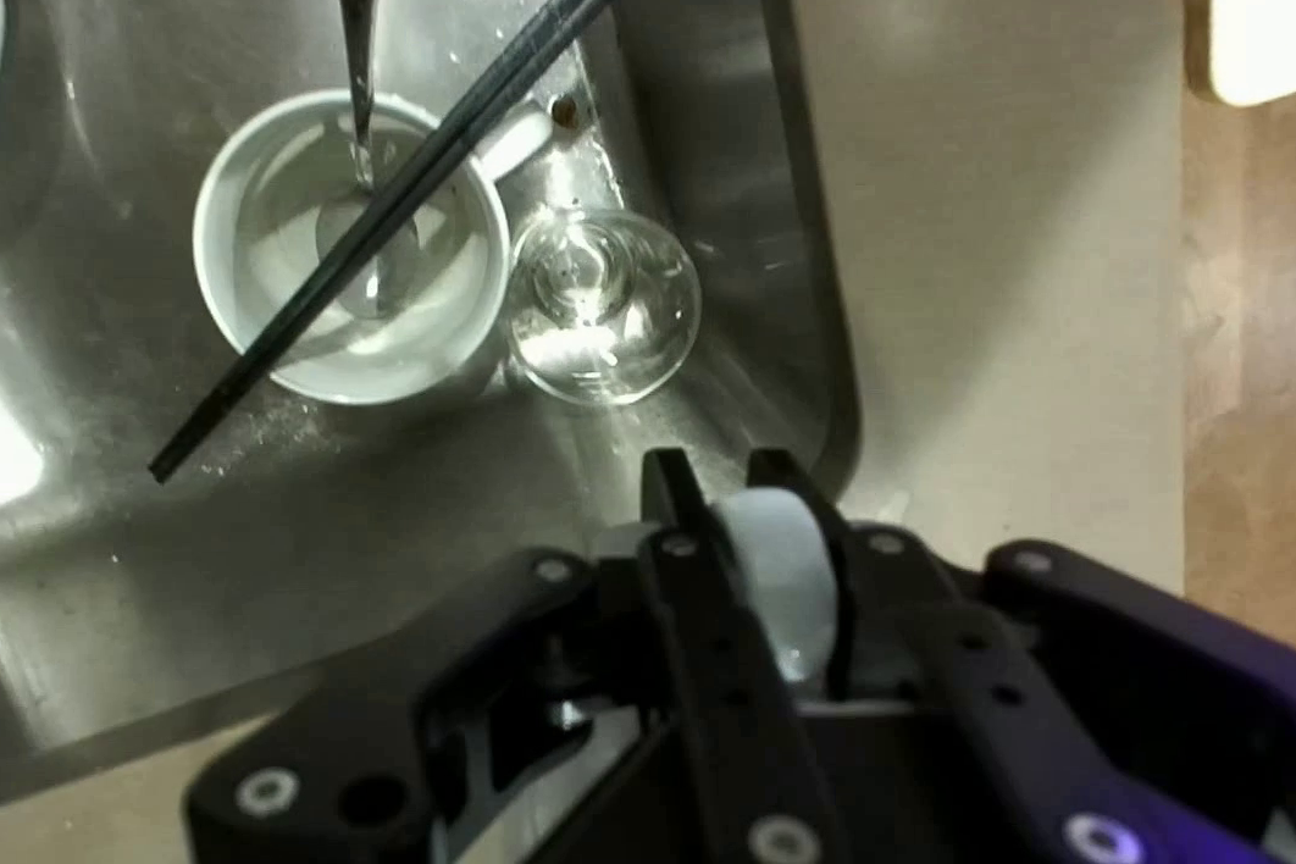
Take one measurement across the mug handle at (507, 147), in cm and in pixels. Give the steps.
Actual span ≈ 3.2 cm
Edge pixels: (481, 174), (544, 111)
Span in the image = √((544 − 481)² + (174 − 111)²) = 89 px
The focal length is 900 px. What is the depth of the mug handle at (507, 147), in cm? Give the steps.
Depth = focal length × actual span / span in the image = 900 × 3.2 / 89 = 32.4 cm
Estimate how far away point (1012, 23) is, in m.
0.213
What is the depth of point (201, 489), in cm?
41.8
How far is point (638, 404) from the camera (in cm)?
36.3
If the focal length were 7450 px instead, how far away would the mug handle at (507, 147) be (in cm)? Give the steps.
Depth = focal length × actual span / span in the image = 7450 × 3.2 / 89 = 267.9 cm
